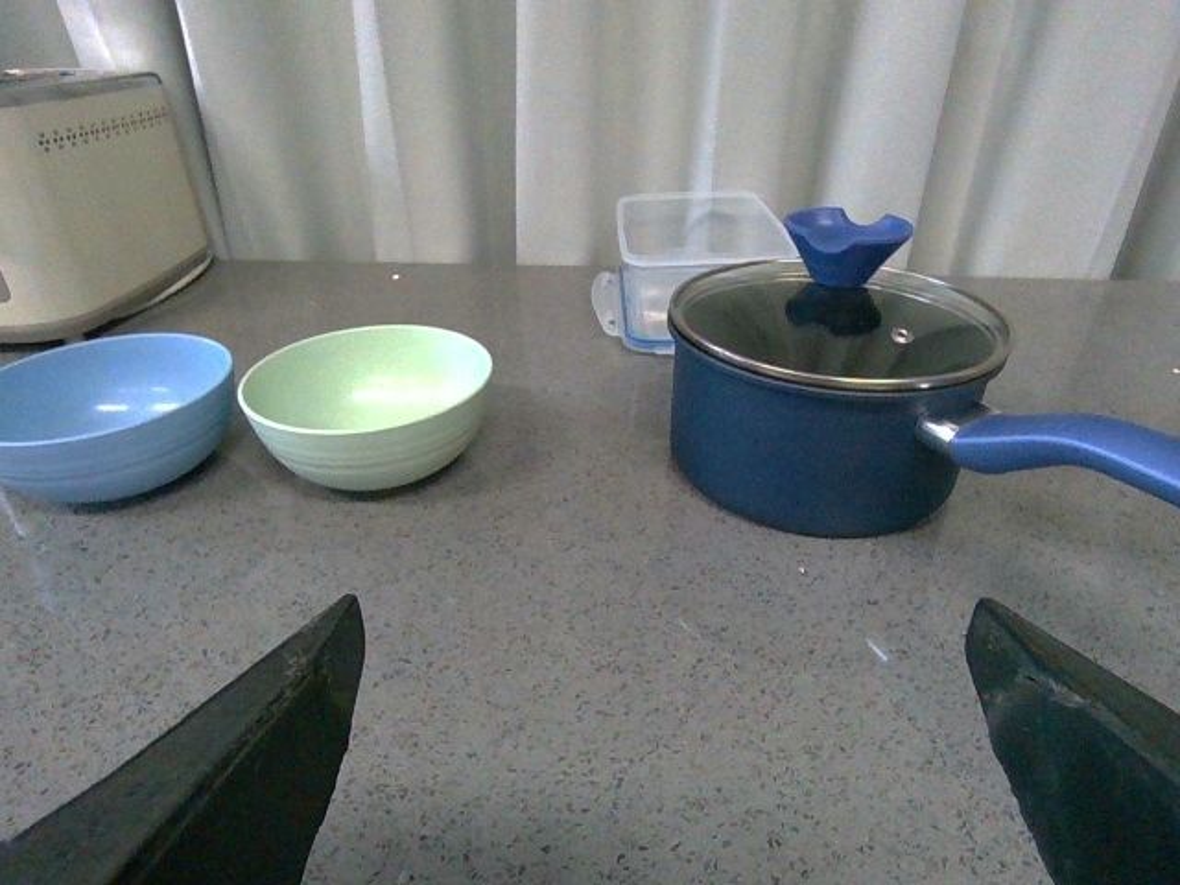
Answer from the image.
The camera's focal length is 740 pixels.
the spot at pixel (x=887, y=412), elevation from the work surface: 7.5 centimetres
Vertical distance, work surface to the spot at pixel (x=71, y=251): 7.1 centimetres
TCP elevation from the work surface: 15.5 centimetres
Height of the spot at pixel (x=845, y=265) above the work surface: 12.1 centimetres
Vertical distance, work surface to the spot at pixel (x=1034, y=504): 0.0 centimetres
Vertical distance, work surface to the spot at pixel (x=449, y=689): 0.0 centimetres
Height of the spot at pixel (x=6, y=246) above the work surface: 8.2 centimetres
